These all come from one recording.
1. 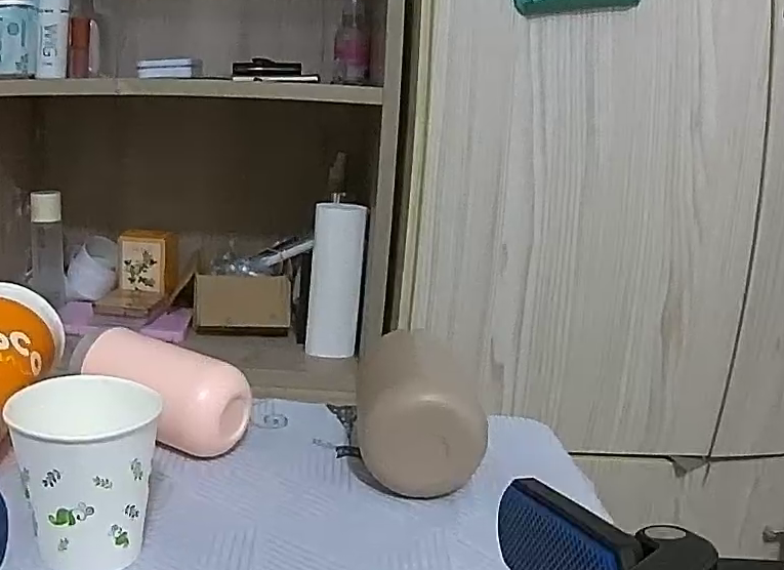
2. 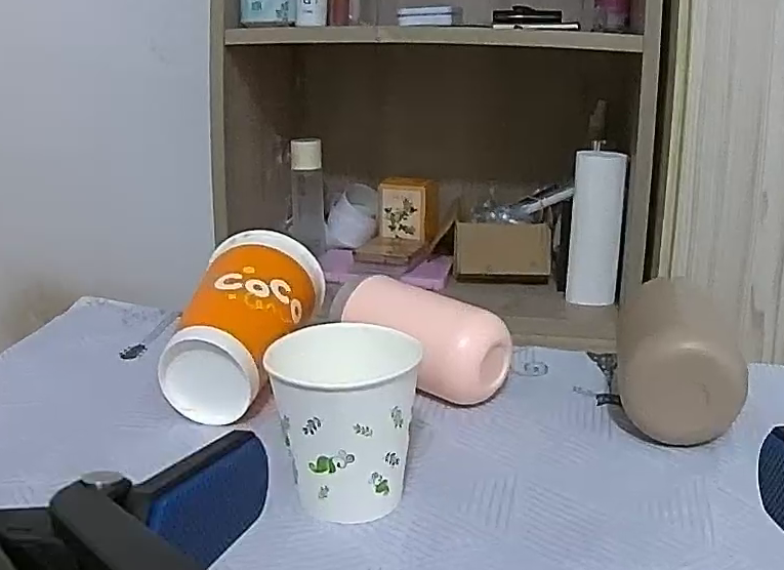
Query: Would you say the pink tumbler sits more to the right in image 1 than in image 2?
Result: no
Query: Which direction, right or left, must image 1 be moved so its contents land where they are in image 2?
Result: right
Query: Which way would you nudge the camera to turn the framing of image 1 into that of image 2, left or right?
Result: left
